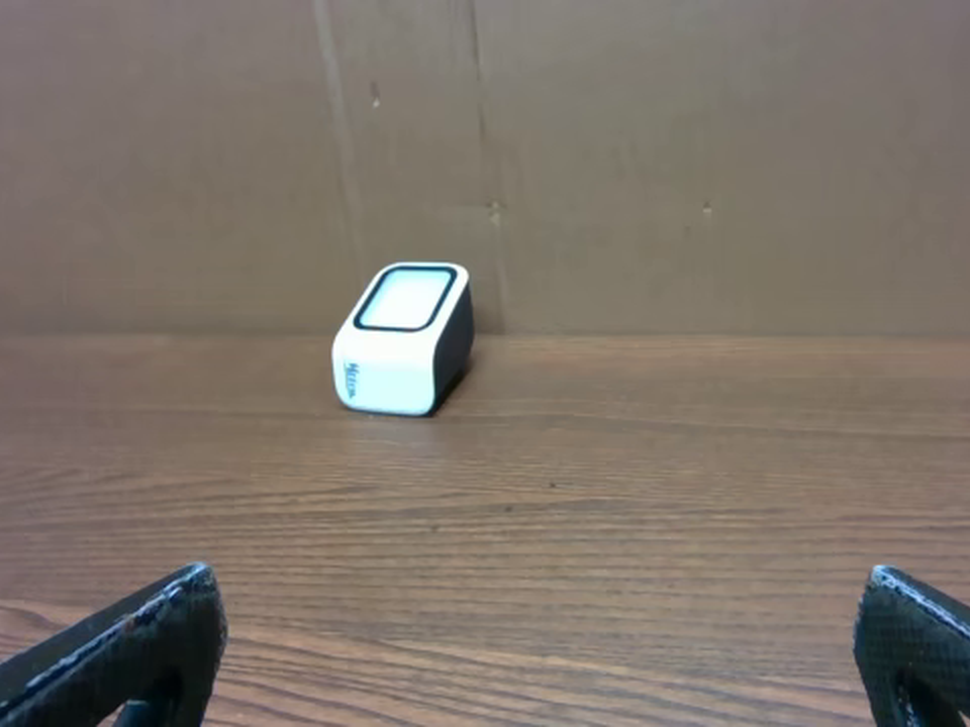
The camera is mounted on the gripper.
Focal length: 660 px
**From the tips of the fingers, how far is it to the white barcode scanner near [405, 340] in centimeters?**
42.8 centimeters

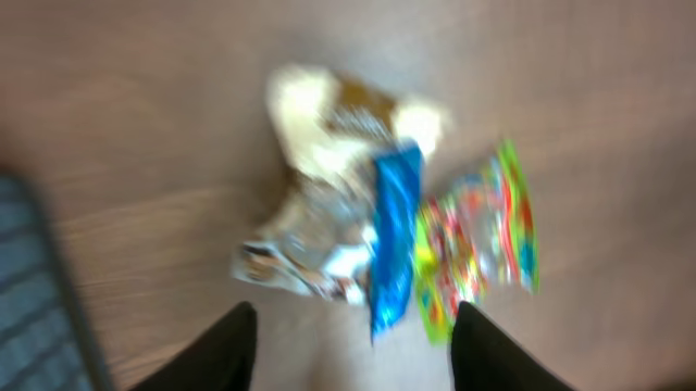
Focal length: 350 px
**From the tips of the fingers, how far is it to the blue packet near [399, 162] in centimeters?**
23.4 centimeters

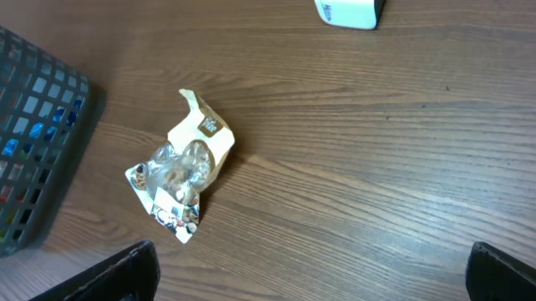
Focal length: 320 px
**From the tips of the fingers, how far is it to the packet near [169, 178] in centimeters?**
42.5 centimeters

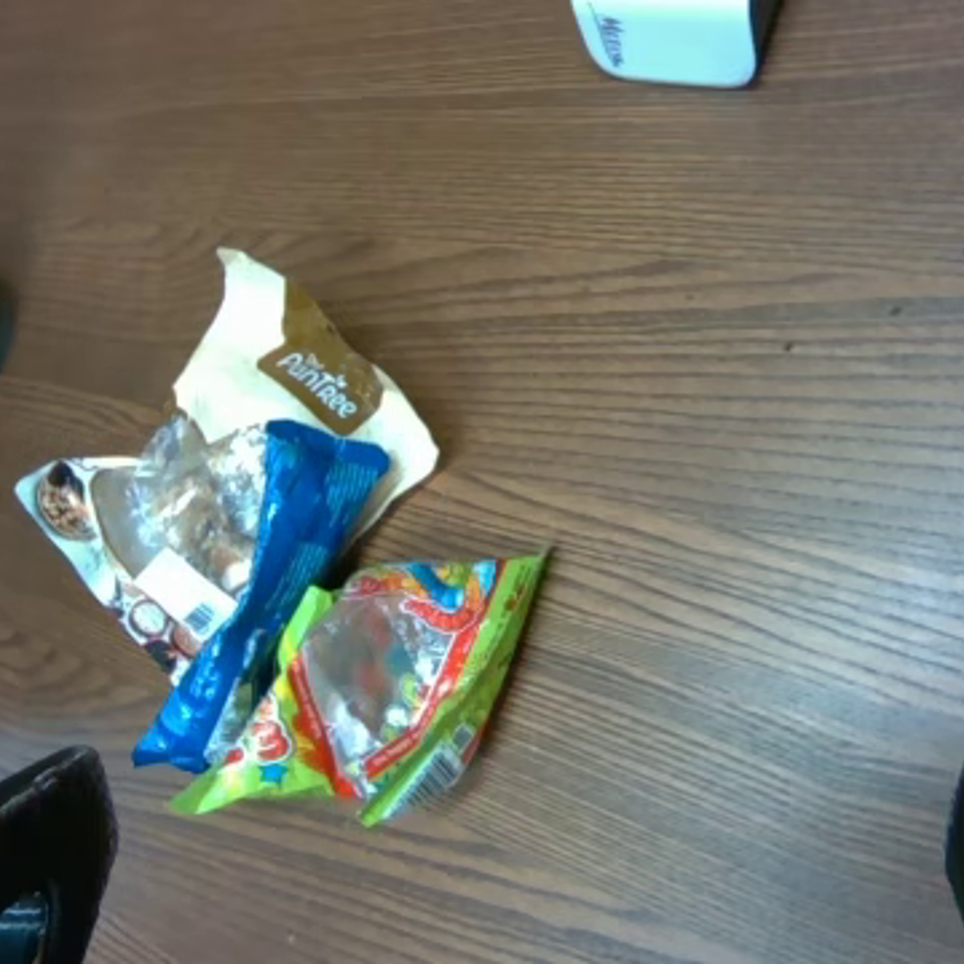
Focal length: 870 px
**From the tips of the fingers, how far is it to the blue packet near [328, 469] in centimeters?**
37.0 centimeters

